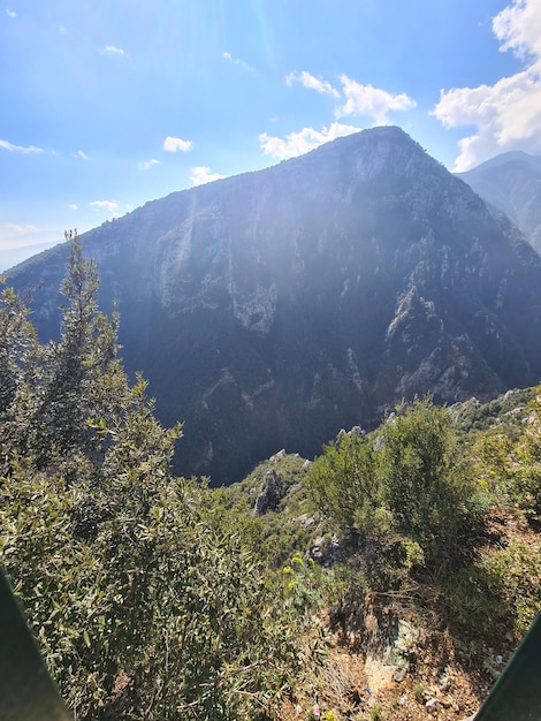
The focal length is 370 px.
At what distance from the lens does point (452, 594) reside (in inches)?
234

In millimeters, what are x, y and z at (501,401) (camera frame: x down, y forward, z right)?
(6410, 57594, 36202)

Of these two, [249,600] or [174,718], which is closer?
[174,718]

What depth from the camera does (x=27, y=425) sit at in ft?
21.3

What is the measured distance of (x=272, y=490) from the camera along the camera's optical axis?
5616cm

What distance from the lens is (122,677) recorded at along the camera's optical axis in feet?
11.5

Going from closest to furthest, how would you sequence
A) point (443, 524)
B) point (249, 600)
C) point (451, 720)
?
point (249, 600), point (451, 720), point (443, 524)

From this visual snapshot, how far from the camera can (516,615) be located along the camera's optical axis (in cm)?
540

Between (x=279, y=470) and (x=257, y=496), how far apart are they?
11.7 meters

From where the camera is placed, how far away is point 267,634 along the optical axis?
3234mm

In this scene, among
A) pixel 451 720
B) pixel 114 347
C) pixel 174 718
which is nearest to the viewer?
pixel 174 718

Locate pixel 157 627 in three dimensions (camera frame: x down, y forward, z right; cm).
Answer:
(218, 300, -93)

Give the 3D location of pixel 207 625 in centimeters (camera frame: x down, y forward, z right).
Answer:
(221, 306, -52)

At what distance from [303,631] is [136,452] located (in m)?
2.34

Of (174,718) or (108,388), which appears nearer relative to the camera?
(174,718)

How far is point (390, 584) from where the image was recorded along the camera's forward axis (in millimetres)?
7215

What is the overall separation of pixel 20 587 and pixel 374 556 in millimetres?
7173

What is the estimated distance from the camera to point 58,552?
2924 millimetres

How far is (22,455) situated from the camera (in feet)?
20.3

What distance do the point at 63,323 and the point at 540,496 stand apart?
428 inches

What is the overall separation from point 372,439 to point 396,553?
10.5 feet

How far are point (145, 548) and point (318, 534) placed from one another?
2836 cm
